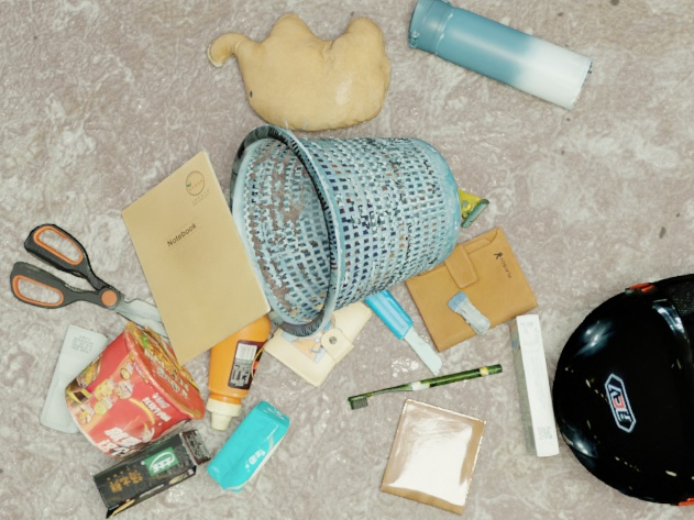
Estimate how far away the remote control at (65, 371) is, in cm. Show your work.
Edges: (89, 330), (55, 430)
True span parallel to the image plane ≈ 12.6 cm
Span in pixels = √((89 - 55)² + (430 - 330)²) = 106 px
Focal length ≈ 1010 px
Depth = focal length · true span / span in pixels = 1010 · 12.6 / 106 = 120.1 cm
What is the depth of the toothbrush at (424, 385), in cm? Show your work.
Edges: (348, 403), (501, 365)
True span parallel to the image plane ≈ 18.6 cm
Span in pixels = √((501 - 348)² + (403 - 365)²) = 158 px
Depth = focal length · true span / span in pixels = 1010 · 18.6 / 158 = 118.9 cm
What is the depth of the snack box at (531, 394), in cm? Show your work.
Edges: (522, 315), (544, 456)
True span parallel to the image plane ≈ 16.4 cm
Span in pixels = √((544 - 522)² + (456 - 315)²) = 143 px
Depth = focal length · true span / span in pixels = 1010 · 16.4 / 143 = 115.8 cm
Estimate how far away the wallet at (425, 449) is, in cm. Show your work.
Edges: (446, 409), (419, 502)
True span parallel to the image plane ≈ 11.4 cm
Span in pixels = √((446 - 419)² + (502 - 409)²) = 97 px
Depth = focal length · true span / span in pixels = 1010 · 11.4 / 97 = 118.7 cm
